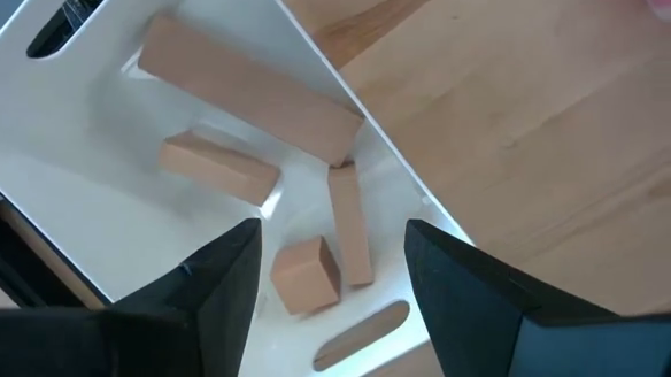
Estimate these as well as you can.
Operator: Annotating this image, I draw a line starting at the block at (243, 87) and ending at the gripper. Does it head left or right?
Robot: right
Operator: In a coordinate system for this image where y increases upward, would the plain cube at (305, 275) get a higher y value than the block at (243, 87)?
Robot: no
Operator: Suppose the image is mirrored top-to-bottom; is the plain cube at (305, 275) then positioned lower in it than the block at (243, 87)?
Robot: no
